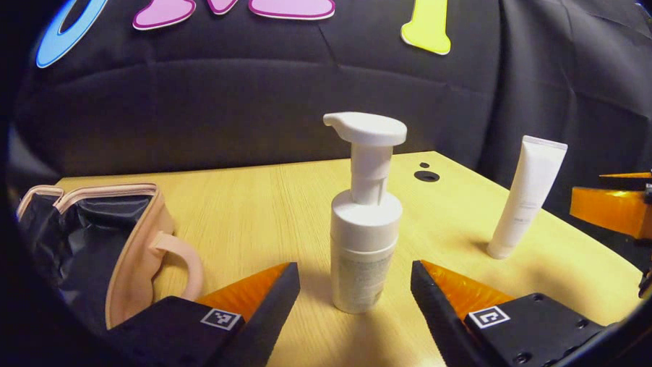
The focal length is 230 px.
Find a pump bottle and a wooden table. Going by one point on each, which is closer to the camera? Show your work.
Pump bottle: pixel (363, 220), depth ~ 11.4 cm
Wooden table: pixel (267, 213), depth ~ 31.3 cm
Comparison: 11.4 < 31.3
Closer: pump bottle
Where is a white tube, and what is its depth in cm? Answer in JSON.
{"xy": [528, 195], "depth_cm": 18.8}
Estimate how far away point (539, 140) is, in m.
0.185
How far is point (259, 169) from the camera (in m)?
0.442
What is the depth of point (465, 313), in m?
0.071
